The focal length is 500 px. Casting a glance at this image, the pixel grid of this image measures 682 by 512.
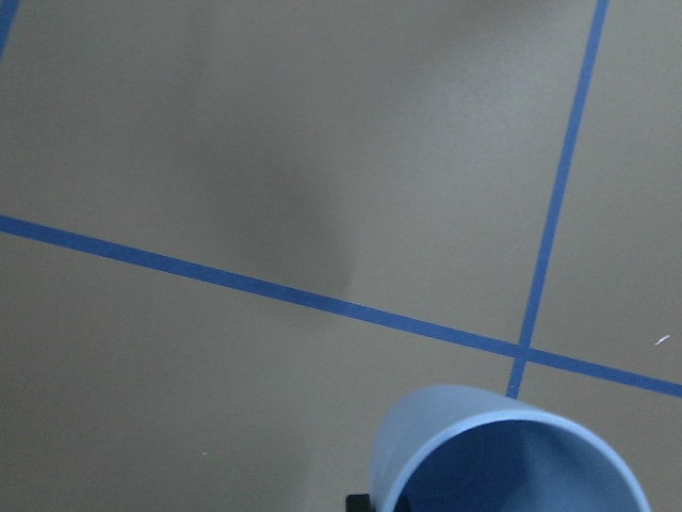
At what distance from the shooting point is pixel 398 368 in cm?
35.4

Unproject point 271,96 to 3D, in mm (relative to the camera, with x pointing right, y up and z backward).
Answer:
(-48, 110, -336)

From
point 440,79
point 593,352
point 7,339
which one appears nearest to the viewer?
point 7,339

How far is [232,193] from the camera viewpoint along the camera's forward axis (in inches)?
13.05

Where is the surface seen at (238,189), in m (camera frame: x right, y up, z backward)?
(-0.069, 0.047, -0.332)

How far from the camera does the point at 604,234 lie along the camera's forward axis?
388 mm

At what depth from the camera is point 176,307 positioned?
1.064 feet

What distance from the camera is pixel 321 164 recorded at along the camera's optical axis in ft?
1.13

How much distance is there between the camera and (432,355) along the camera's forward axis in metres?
0.36

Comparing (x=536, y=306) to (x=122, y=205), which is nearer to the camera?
(x=122, y=205)

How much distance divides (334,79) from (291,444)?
25.3 centimetres

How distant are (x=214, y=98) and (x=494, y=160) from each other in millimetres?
205

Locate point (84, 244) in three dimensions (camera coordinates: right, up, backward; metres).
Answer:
(-0.162, 0.009, -0.313)

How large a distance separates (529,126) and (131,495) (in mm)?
379

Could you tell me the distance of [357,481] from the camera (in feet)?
1.14

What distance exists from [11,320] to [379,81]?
0.29 m

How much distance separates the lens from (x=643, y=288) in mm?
395

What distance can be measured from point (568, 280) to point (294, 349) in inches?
8.50

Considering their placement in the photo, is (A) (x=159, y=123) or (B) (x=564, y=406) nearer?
(A) (x=159, y=123)

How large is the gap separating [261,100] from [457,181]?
15.1cm

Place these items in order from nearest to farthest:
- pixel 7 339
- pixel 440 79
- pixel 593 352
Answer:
pixel 7 339, pixel 440 79, pixel 593 352

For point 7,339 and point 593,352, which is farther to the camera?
point 593,352

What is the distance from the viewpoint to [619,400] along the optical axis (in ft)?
1.28
